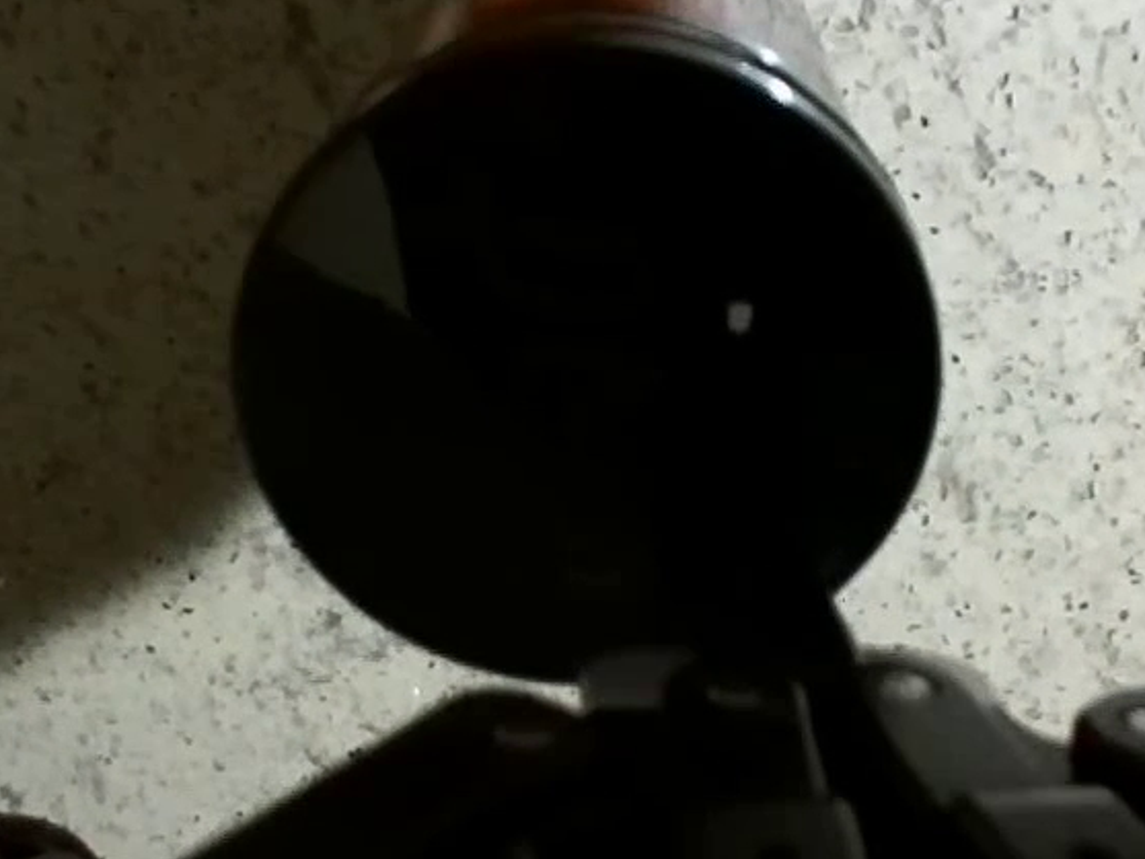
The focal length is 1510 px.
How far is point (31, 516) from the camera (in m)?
0.437
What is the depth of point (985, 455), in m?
0.395
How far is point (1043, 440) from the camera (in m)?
0.391
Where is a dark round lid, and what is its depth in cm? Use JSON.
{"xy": [591, 346], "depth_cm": 17.1}
